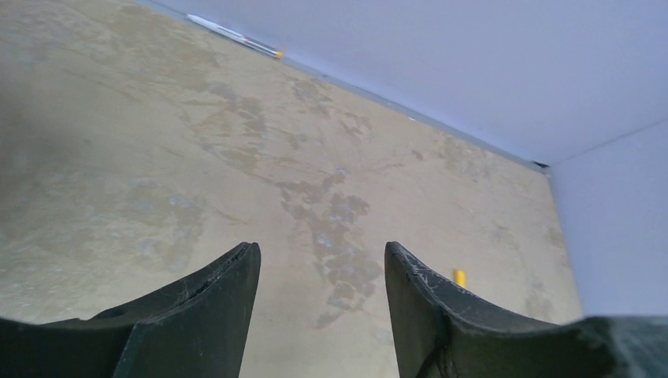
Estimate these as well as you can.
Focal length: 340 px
(1) Quick sanity check: the spot at column 550, row 79 more than 1.2 metres out from the camera?
Solution: No
(2) The spot at column 66, row 222 or the spot at column 458, row 199: which one is farther away from the camera?
Solution: The spot at column 458, row 199
(3) camera to the spot at column 104, row 29 distance pls
Solution: 0.356 metres
(4) Could you estimate how far the spot at column 66, row 99 is from the camera?
Solution: 0.315 metres
(5) Measure the straight-line distance from the spot at column 66, row 99 to the spot at column 458, row 199.
Solution: 0.530 metres
